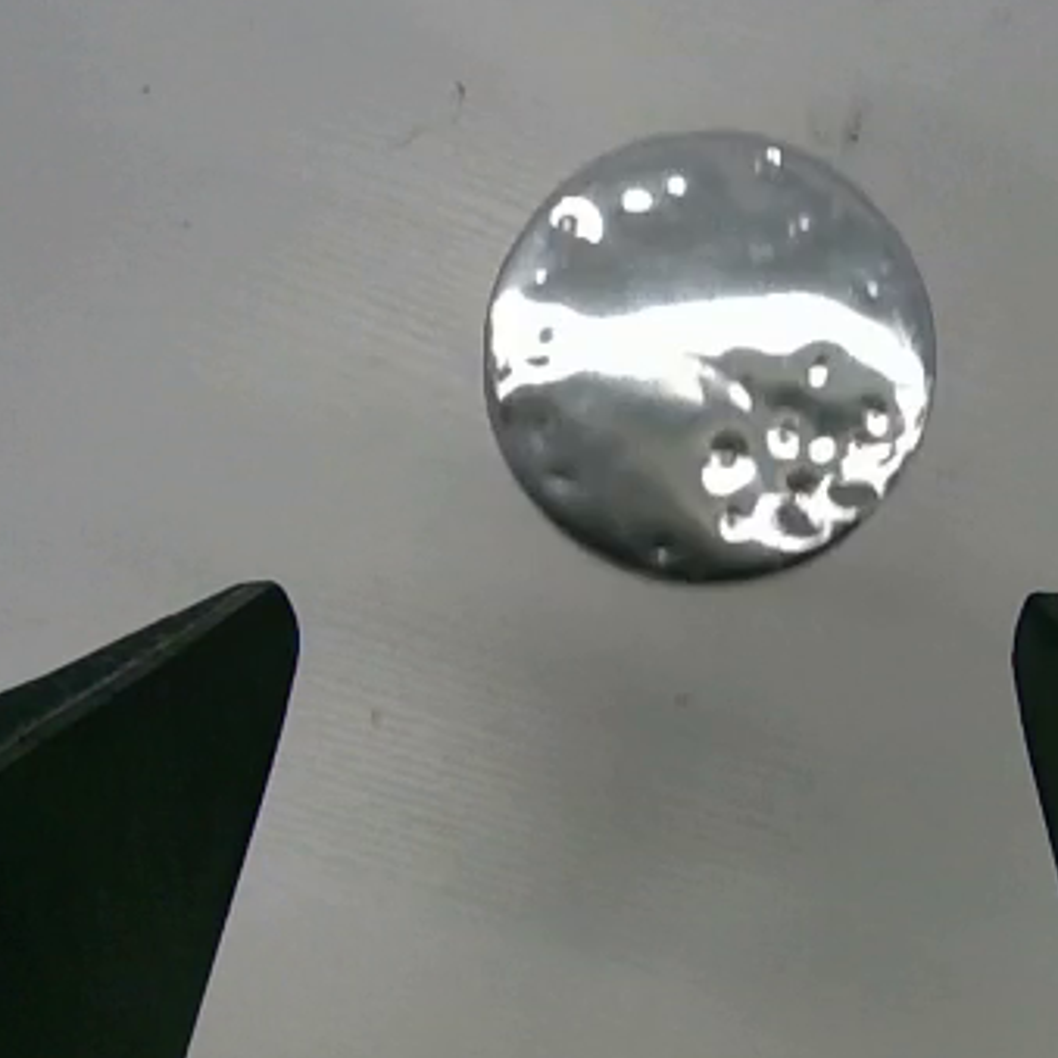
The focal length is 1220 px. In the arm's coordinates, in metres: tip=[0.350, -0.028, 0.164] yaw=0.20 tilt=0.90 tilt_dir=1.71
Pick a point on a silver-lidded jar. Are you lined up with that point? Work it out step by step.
Silver-lidded jar: pixel (713, 354)
Where the gripper would land, going straight down: (630, 555)
Gap right in the picture: about 0.007 m
Gap up in the picture: about 0.032 m
Picture right, in the arm's axes = (cos(yaw), sin(yaw)) = (cos(0.20), sin(0.20)) = (0.980, 0.199)
Picture up, in the arm's axes = (-sin(yaw), cos(yaw)) = (-0.199, 0.980)
Move = gap right * picture right + gap up * picture up = 0.007 * (0.980, 0.199) + 0.032 * (-0.199, 0.980) = (0.000, 0.033) m
New position = tip + move = (0.350, -0.028) + (0.000, 0.033) = (0.350, 0.005) m
Length of the move = sqrt(0.000^2 + 0.033^2) = 0.033 m
Lined up (within 0.02 m)? 0.033 >= 0.02, so no
